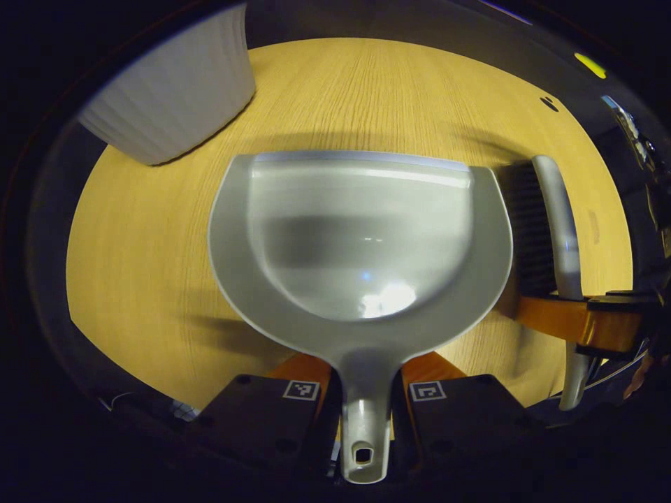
Camera-to-pale grey plastic dustpan near column 358, row 237 range (millimeters)? No need to be exact. Use a full sentence. Seen from the camera, the pale grey plastic dustpan near column 358, row 237 lies at a depth of 146 mm.
Tell me the distance between the camera and point column 338, row 386. Answer in millimeters. No need to be exact. Use a full sentence. Point column 338, row 386 appears at a camera distance of 92 mm.
distance camera point column 385, row 311
Answer in millimeters. No need to be exact. Use a full sentence. In this image, the depth of point column 385, row 311 is roughly 140 mm.
Compute the norm of the vector from the pale grey plastic dustpan near column 358, row 237 to point column 338, row 386. Answer in millimeters. No need to be exact. Use a full sentence. The distance from the pale grey plastic dustpan near column 358, row 237 to point column 338, row 386 is 103 mm.
